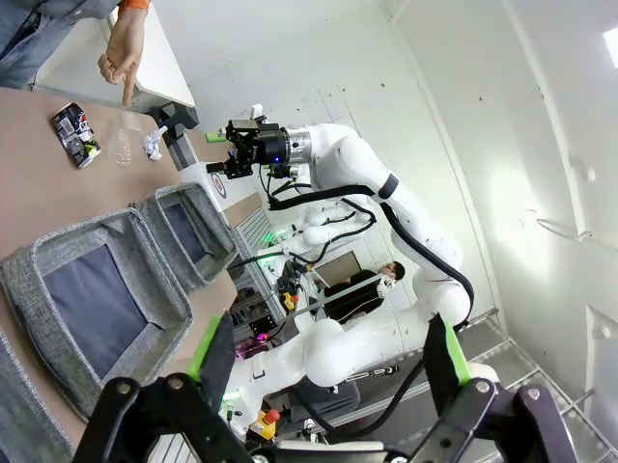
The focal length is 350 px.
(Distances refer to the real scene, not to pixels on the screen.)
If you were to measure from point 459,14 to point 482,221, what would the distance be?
6.773 ft

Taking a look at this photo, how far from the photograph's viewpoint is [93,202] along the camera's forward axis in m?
0.531

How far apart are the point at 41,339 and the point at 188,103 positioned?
1338mm

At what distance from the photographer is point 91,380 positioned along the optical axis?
299 millimetres

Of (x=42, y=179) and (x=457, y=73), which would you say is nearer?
(x=42, y=179)

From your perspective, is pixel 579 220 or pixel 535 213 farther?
pixel 535 213

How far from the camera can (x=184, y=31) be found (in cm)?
287.9

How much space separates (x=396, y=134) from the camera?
3.432m

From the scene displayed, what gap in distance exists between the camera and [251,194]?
8.647 feet

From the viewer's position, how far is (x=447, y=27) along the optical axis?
7.633 feet

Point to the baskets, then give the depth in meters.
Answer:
(58, 261), 0.392 meters

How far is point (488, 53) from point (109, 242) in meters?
2.528

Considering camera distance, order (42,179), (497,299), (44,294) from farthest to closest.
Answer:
1. (497,299)
2. (42,179)
3. (44,294)

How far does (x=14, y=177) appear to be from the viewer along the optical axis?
0.355m

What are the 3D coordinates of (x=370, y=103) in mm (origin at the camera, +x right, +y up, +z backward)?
(584, 1363, -3393)

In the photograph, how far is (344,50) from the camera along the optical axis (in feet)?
10.789

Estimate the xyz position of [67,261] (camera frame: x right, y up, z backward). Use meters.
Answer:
(-0.347, -0.035, -0.410)

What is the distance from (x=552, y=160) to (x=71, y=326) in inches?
96.70
